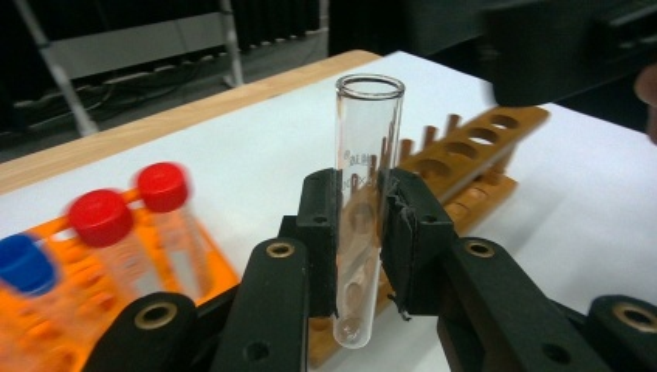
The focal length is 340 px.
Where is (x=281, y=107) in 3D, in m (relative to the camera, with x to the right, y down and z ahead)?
(-0.060, -0.102, 0.437)

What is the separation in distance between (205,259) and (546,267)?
0.245 meters

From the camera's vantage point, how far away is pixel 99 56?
54.52 inches

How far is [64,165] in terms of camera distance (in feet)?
1.196

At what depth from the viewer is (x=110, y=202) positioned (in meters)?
0.120

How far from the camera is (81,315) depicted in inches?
5.38

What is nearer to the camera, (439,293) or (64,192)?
(439,293)

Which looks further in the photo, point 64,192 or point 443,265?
point 64,192

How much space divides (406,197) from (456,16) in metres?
0.083

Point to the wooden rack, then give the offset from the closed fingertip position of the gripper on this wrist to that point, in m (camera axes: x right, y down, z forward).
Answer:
[473,155], offset (0.086, -0.027, 0.108)

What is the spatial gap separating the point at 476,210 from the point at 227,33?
1.653 m

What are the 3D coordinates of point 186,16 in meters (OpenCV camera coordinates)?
(-0.778, -0.940, 1.846)

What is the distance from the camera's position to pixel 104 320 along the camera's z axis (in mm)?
169

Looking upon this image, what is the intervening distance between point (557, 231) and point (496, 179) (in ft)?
0.212

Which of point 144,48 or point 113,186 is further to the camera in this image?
point 144,48

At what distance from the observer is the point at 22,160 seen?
0.370 meters

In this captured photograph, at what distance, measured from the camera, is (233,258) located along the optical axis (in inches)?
10.04

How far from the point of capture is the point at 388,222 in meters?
0.089
